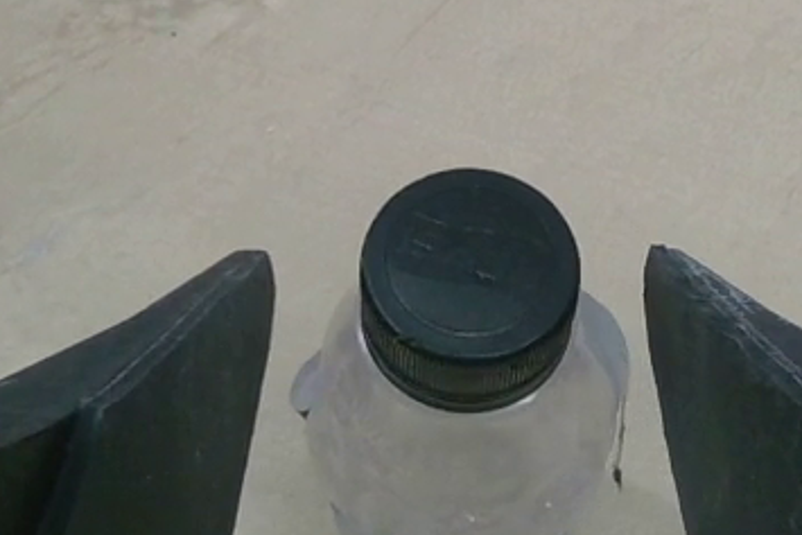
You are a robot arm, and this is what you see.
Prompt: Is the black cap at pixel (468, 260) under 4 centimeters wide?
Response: yes

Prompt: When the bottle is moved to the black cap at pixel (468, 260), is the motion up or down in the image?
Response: up

